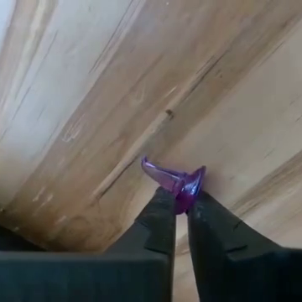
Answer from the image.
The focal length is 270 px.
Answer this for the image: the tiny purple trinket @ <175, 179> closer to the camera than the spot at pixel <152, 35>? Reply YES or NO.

NO.

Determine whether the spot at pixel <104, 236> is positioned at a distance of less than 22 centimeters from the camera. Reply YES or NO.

YES.

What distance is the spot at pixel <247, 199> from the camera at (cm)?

9.3 centimeters.

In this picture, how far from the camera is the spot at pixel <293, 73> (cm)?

6.8 centimeters.

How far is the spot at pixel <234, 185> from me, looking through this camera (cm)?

9.1 centimeters.

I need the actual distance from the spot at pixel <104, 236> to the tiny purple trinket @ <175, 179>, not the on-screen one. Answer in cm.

4.7 centimeters.

